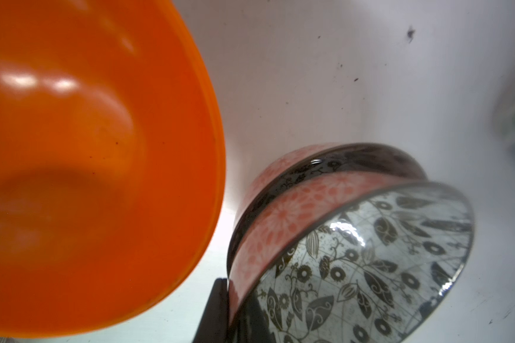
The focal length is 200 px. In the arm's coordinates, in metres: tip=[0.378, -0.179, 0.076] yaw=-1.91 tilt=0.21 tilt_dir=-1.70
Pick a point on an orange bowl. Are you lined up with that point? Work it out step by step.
Orange bowl: pixel (77, 153)
Where the gripper would land: (218, 215)
Error right in the picture ≈ -0.068 m
Error up in the picture ≈ 0.054 m
Picture right, in the arm's axes = (cos(yaw), sin(yaw)) = (cos(-1.91), sin(-1.91)) = (-0.333, -0.943)
Picture up, in the arm's axes = (-sin(yaw), cos(yaw)) = (0.943, -0.333)
Move = error right · picture right + error up · picture up = -0.068 · (-0.333, -0.943) + 0.054 · (0.943, -0.333) = (0.074, 0.046) m
Target = tip + move = (0.378, -0.179) + (0.074, 0.046) = (0.452, -0.133) m
Length of the move = √(0.074² + 0.046²) = 0.087 m
Lined up (within 0.02 m)? 0.087 ≥ 0.02, so no
